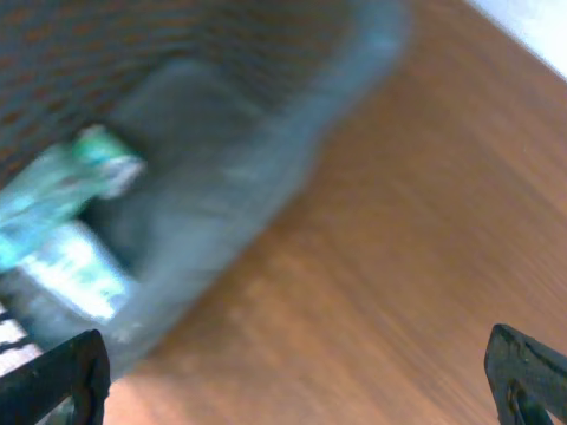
In the wrist view, how should the gripper be shifted to sit in line with the grey gridded bin seen at [221, 80]?
A. 0.08 m right; 0.02 m down
B. 0.08 m right; 0.02 m up
C. 0.08 m left; 0.02 m down
D. 0.08 m left; 0.02 m up
D. 0.08 m left; 0.02 m up

What's the sideways correction so the jaws line up with the teal packet seen at [11, 223]?
A. 0.25 m right
B. 0.25 m left
B. 0.25 m left

How far off is the grey gridded bin seen at [221, 80] from whoever took this picture?
A. 0.21 m
B. 0.06 m
C. 0.12 m
D. 0.39 m
D. 0.39 m

Distance from the jaw tips to the teal packet seen at [11, 223] along the approach axis?
A. 0.15 m
B. 0.10 m
C. 0.33 m
D. 0.22 m
D. 0.22 m

